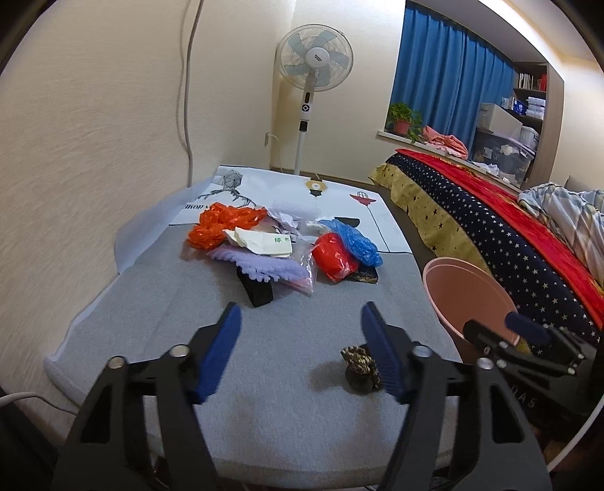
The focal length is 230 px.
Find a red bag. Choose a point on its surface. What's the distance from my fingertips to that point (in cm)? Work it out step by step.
Where the fingertips would meet: at (301, 307), depth: about 13.1 cm
Red bag: at (330, 254), depth: about 32.6 cm
Forward = object depth - fingertip depth = 32.6 - 13.1 = 19.5 cm
Right of the fingertips: about 4.0 cm
Down from the fingertips: about -2.4 cm
Distance = sqrt(forward^2 + right^2 + down^2) = sqrt(19.5^2 + 4.0^2 + (-2.4)^2) = 20.1 cm
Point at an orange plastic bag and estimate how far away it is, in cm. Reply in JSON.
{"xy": [219, 217], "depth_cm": 35.4}
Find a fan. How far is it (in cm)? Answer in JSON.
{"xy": [315, 53], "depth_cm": 92.2}
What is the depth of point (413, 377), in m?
0.06
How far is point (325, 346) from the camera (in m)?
0.24
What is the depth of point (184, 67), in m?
0.29
